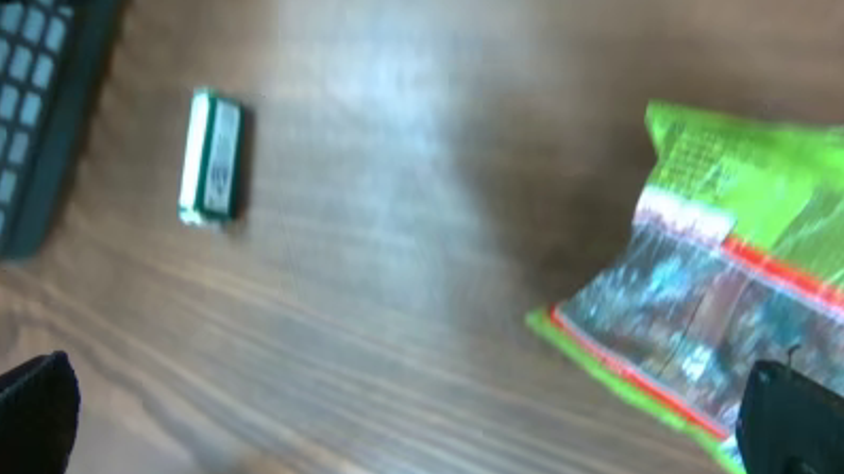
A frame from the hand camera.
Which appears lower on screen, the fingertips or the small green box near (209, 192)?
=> The fingertips are lower in the shot.
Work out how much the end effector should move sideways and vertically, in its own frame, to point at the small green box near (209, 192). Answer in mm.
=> It's 147mm to the left and 173mm down in the gripper's frame.
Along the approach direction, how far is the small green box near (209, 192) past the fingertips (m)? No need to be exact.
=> The small green box near (209, 192): 0.37m.
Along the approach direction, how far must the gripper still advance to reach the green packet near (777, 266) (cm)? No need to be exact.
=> I'd say 18cm.
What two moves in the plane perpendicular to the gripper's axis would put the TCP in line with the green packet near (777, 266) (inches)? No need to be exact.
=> To line the gripper up with the green packet near (777, 266) in its own frame, it should move 6in to the right and 4in down.
